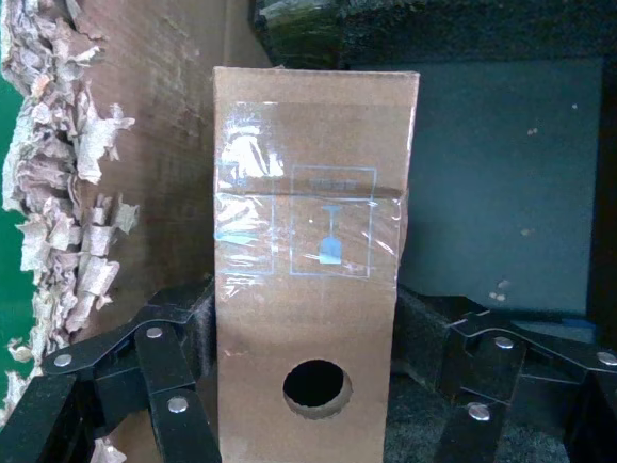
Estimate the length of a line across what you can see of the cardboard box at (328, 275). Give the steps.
Actual size ≈ 5.5 cm
Edges: (215, 273), (396, 277)
Size in pixels = √((396 - 215)² + (277 - 273)²) = 181 px
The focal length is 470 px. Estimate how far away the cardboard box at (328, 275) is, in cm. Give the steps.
Distance = focal length · actual size / size in pixels = 470 · 5.5 / 181 = 14.3 cm
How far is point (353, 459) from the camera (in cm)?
14.7
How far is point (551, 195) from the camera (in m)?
0.30
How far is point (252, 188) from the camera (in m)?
0.14
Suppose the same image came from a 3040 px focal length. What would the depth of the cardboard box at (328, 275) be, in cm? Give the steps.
Distance = focal length · actual size / size in pixels = 3040 · 5.5 / 181 = 92.4 cm
